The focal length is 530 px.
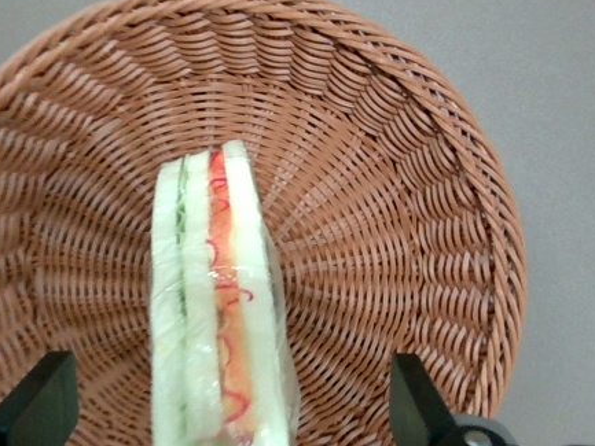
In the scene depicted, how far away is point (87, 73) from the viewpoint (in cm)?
25.4

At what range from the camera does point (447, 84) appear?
245 millimetres

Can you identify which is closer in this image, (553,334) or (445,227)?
(445,227)

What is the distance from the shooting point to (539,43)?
303 mm

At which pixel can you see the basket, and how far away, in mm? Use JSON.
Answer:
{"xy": [411, 129], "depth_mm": 264}

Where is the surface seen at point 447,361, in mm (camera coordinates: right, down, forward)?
(78, 72, 285)

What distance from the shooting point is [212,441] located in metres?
0.19

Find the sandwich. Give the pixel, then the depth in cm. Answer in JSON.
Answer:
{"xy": [220, 308], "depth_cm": 21.4}

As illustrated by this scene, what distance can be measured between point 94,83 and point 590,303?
306 mm

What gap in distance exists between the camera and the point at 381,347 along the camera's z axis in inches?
12.05

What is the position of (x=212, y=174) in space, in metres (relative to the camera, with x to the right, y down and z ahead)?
(-0.041, -0.023, 0.254)

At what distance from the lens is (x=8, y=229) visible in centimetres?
27.7

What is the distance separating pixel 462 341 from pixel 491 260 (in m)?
0.05

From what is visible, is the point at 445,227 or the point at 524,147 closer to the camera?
the point at 445,227

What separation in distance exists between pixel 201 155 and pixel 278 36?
7.0cm

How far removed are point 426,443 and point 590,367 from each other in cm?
26.1

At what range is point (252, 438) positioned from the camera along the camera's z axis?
19.0 cm

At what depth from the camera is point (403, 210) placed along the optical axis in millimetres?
297

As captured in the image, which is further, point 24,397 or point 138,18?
point 138,18
